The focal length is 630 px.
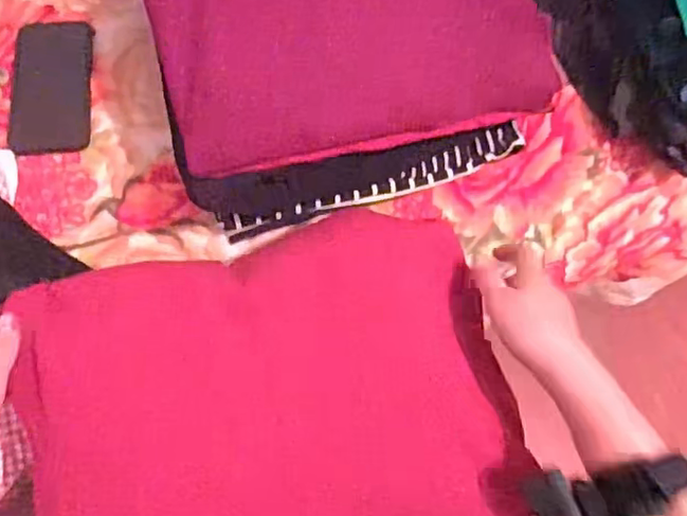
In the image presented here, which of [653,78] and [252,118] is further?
[653,78]

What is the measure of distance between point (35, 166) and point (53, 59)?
0.433 feet

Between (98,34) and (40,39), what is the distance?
0.062 metres

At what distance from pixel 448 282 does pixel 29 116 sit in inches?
17.42

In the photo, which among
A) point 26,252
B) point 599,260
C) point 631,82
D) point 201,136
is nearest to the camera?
point 201,136

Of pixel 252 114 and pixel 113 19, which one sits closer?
pixel 252 114

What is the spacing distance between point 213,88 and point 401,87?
15.8cm

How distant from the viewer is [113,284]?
51.4 cm

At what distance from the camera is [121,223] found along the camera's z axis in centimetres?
57.1

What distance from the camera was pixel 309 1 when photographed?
535 millimetres

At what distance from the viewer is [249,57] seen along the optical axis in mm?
513

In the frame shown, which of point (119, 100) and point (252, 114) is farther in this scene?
point (119, 100)

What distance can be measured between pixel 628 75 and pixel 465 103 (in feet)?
0.642

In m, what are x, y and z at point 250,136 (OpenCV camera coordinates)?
(-0.078, -0.101, 0.505)

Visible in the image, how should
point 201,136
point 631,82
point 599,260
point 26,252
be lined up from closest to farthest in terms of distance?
point 201,136, point 26,252, point 631,82, point 599,260

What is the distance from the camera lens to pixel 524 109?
1.758ft

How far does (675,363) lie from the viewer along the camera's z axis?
1.684 meters

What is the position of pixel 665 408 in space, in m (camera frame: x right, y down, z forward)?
(0.747, 0.347, 1.621)

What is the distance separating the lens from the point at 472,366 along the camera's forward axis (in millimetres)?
530

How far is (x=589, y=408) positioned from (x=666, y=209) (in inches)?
13.43

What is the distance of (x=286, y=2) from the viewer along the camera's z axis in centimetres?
52.9

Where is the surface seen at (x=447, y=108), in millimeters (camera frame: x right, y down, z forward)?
(84, -126, 531)

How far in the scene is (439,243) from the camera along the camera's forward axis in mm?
574
